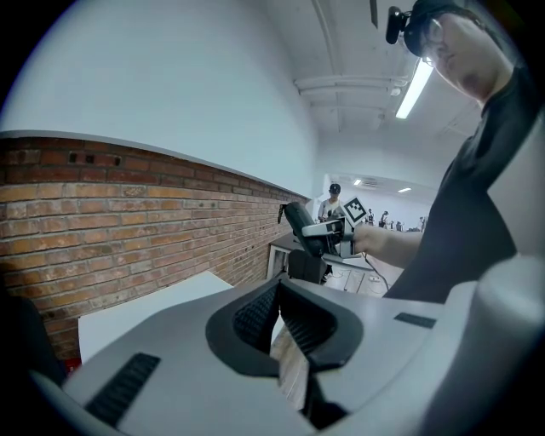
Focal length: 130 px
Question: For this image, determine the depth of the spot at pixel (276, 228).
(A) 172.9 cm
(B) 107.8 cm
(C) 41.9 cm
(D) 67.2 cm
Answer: A

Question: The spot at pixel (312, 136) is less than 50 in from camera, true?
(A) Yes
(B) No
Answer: B

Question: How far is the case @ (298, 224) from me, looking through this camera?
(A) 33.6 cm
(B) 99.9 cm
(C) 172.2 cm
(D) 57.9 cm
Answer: A

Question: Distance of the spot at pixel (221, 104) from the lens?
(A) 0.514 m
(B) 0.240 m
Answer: A

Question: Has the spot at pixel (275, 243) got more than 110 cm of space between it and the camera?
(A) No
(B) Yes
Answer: B

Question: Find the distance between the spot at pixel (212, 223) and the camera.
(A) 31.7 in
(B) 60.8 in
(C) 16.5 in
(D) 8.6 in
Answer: A

